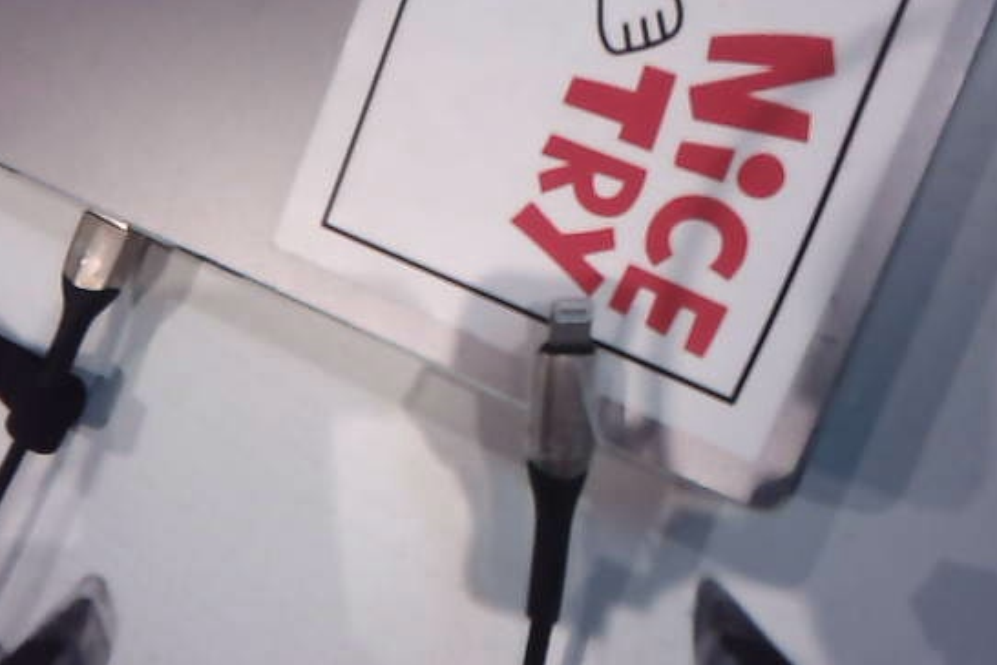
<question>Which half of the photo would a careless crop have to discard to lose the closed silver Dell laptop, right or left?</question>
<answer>Left</answer>
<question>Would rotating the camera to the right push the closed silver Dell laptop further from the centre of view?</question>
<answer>Yes</answer>
